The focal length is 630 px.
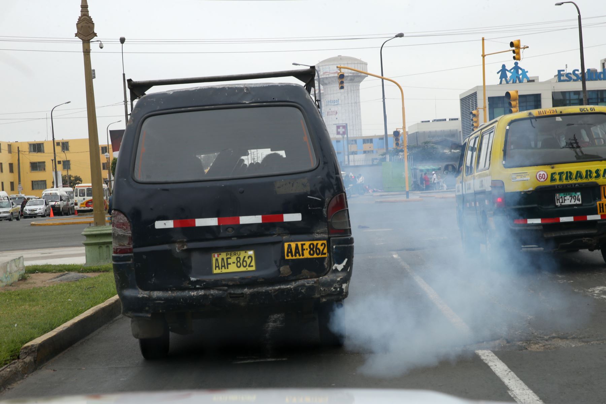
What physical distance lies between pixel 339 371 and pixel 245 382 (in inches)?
26.2

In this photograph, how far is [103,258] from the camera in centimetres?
1090

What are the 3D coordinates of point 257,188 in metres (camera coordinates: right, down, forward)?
(-0.33, -0.10, 4.51)

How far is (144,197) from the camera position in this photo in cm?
450

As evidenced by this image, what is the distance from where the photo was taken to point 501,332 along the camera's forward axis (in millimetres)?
5309

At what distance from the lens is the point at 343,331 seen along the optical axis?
16.4 feet

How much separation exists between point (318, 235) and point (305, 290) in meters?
0.40

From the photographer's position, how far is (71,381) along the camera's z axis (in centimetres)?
470

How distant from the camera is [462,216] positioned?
10.5 m

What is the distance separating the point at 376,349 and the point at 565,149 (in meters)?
4.33

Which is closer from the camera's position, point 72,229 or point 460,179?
point 460,179

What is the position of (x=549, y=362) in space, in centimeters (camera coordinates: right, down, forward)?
(174, 113, 446)

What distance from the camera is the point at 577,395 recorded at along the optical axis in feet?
12.3

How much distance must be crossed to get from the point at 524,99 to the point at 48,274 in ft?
189

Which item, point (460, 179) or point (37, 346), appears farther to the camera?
point (460, 179)

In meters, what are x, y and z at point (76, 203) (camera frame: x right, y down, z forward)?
(-17.57, 0.14, 49.09)

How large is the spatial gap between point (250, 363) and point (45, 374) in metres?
1.65

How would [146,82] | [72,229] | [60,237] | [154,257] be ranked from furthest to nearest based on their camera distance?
[72,229]
[60,237]
[146,82]
[154,257]

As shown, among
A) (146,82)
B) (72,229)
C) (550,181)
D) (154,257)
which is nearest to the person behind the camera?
(154,257)

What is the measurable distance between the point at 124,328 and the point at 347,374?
3136mm

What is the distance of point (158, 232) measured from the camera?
448cm

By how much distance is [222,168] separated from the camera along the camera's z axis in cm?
461
